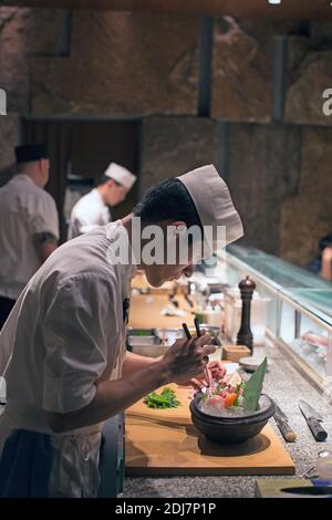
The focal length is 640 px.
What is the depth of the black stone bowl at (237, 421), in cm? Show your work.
Opposite edges: (189, 409), (274, 411)
Physical size: about 23.9 cm
Apparent size = sqrt((274 - 189)^2 + (411 - 409)^2) = 85 px
Depth = focal length * physical size / apparent size = 640 * 23.9 / 85 = 180.0 cm
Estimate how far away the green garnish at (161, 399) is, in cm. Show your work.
Opposite edges: (143, 401), (179, 401)
Physical size: about 12.2 cm
Apparent size = 179 - 143 = 36 px
Depth = focal length * physical size / apparent size = 640 * 12.2 / 36 = 216.9 cm
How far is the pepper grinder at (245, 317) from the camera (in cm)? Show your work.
Opposite edges: (247, 276), (245, 346)
Physical size: about 30.9 cm
Apparent size = sqrt((247 - 245)^2 + (346 - 276)^2) = 70 px
Depth = focal length * physical size / apparent size = 640 * 30.9 / 70 = 282.5 cm
